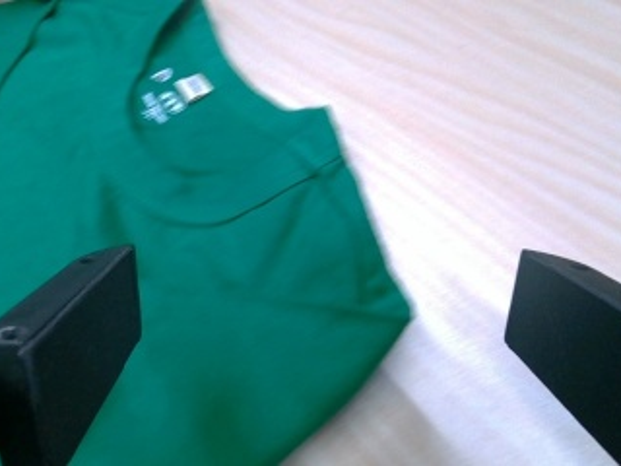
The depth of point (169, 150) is 0.174 m.
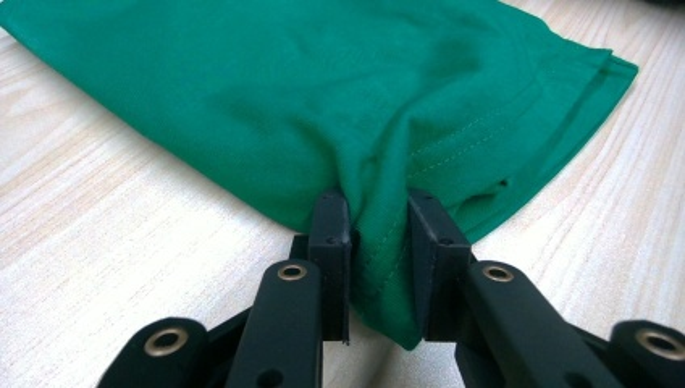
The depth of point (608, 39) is 0.178 m.
